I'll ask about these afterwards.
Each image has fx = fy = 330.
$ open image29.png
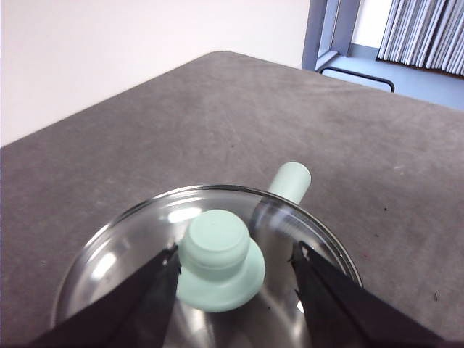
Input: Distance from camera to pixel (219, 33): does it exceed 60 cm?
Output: Yes.
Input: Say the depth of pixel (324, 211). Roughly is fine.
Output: I'd estimate 43 cm.
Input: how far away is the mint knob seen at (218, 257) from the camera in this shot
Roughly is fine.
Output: The camera is 15 cm from the mint knob seen at (218, 257).
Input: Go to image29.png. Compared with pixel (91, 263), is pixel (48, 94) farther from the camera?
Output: Yes.
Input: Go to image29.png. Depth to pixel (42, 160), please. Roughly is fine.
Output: Depth: 49 cm.
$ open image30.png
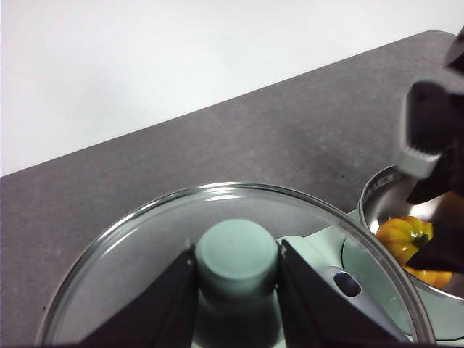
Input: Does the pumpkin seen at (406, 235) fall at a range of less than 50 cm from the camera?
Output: Yes.
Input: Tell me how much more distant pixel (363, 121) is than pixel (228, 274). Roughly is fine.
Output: Just about 53 cm.
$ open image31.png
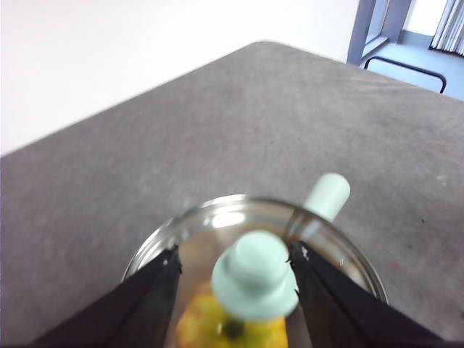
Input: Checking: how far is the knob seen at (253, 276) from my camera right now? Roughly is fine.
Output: 16 cm from the camera.
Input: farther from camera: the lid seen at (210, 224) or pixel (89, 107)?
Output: The farther one is pixel (89, 107).
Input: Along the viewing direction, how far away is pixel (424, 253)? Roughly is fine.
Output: About 39 cm.
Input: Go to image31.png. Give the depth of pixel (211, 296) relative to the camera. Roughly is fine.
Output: About 23 cm from the camera.
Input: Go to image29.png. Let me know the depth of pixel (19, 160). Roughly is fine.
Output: About 49 cm.
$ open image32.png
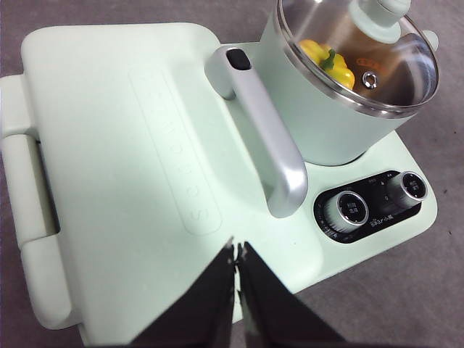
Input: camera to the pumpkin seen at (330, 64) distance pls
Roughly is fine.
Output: 31 cm from the camera.
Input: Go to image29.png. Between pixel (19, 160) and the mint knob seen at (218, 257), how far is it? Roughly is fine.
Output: I'd say 47 cm.
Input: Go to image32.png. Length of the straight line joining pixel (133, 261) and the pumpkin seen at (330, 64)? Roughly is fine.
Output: Best guess: 24 cm.
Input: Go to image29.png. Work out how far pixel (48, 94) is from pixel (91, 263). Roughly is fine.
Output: roughly 46 cm
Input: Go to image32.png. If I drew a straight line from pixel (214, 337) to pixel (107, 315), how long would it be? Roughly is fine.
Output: I'd say 13 cm.
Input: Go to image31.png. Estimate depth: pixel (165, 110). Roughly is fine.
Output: The camera is 60 cm from pixel (165, 110).
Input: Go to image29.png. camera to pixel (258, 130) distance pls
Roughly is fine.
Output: About 57 cm.
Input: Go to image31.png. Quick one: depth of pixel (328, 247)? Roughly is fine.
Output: That's 22 cm.
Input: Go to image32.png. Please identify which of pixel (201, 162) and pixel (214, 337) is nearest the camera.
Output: Pixel (214, 337), it seems.
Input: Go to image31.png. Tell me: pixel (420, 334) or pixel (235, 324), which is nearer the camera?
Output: Should be pixel (420, 334).
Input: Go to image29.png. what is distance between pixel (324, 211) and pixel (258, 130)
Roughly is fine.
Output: ~21 cm
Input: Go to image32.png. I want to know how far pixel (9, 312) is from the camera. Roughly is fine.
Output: 24 cm.
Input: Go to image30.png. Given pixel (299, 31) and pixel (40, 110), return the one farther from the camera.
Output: My answer is pixel (299, 31).
